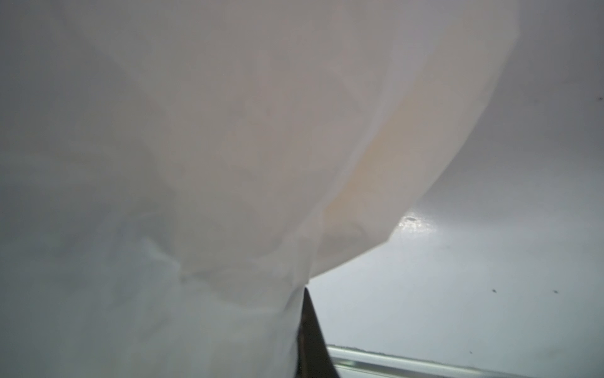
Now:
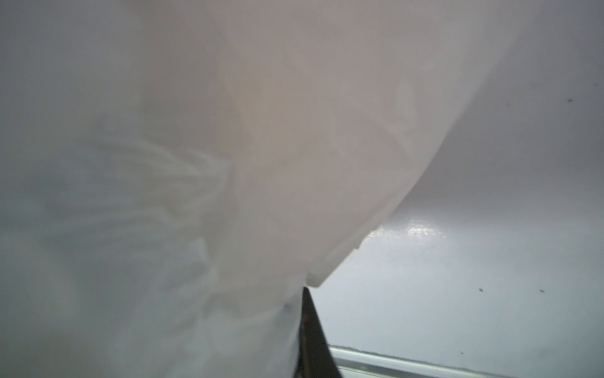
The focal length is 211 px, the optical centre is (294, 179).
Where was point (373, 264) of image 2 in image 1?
[382, 265]
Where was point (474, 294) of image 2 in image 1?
[484, 294]
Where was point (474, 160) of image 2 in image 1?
[491, 161]
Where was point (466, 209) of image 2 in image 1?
[480, 210]
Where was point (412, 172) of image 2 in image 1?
[426, 172]
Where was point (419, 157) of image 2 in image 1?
[434, 157]
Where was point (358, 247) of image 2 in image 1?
[367, 248]
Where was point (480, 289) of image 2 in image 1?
[490, 290]
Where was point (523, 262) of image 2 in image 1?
[534, 263]
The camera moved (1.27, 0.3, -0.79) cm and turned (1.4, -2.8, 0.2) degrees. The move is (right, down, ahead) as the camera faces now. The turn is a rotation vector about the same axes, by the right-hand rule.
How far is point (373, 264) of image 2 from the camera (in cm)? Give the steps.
Match in image 1: (382, 265)
Lens distortion: small
Without the rotation = (382, 265) rotated by (-1.4, 2.8, -0.2) degrees = (396, 273)
Shift in x = 396 - 373 = 23 px
Pixels from centre = 396 - 294 = 102 px
Depth = (focal length * move right - pixels from centre * move ahead) / shift = (211 * 1.27 - 102 * (-0.79)) / 23 = (267.97 - (-80.58)) / 23 = 348.55 / 23 = 15.2 cm
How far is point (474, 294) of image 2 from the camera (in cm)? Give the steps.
Match in image 1: (484, 294)
Lens distortion: small, but non-square pixels can throw off triangulation
Estimated depth ~ 13.4 cm
